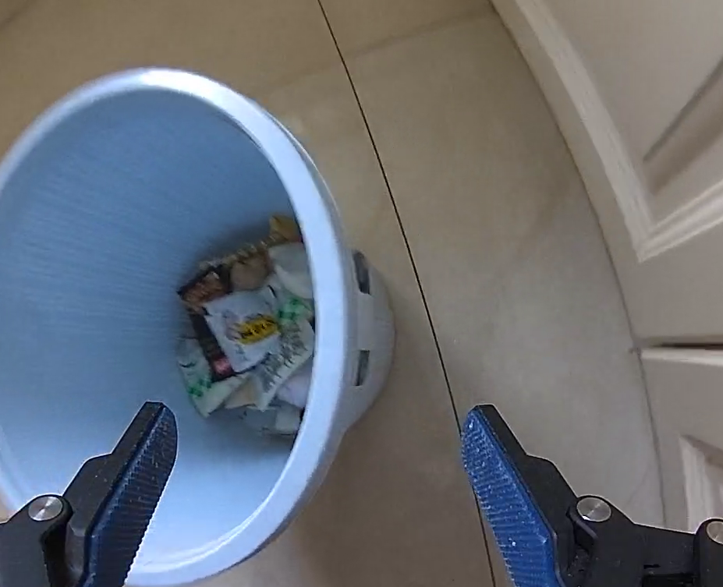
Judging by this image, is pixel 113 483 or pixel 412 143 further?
pixel 412 143

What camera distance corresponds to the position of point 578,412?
36.3cm

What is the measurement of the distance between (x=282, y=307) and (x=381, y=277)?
0.303 feet

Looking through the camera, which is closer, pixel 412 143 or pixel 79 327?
pixel 79 327

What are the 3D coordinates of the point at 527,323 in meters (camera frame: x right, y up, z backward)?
(0.137, -0.025, -0.379)

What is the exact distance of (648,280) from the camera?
267 millimetres

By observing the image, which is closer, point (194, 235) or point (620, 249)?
point (620, 249)

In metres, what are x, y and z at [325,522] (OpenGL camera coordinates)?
(-0.030, -0.214, -0.411)

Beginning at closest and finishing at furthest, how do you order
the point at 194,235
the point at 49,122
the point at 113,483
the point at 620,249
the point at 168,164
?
the point at 113,483 < the point at 49,122 < the point at 168,164 < the point at 620,249 < the point at 194,235

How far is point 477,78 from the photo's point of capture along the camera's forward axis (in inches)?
15.73

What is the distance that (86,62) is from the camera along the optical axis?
514 mm

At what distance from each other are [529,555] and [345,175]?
38.5 centimetres

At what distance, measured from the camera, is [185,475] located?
0.29 metres

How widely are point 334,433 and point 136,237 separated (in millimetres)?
229

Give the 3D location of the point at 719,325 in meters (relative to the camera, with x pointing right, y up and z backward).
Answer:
(0.168, -0.015, -0.178)

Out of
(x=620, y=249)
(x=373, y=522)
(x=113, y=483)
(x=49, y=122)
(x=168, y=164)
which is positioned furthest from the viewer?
(x=373, y=522)

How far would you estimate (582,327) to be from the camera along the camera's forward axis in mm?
368

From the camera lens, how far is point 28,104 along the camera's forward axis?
53.8 cm

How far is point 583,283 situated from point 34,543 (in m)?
0.40

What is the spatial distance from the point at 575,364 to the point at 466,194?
6.68 inches

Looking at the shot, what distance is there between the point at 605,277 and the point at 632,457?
0.15 meters

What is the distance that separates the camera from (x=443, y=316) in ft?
1.30

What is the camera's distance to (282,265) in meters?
0.35
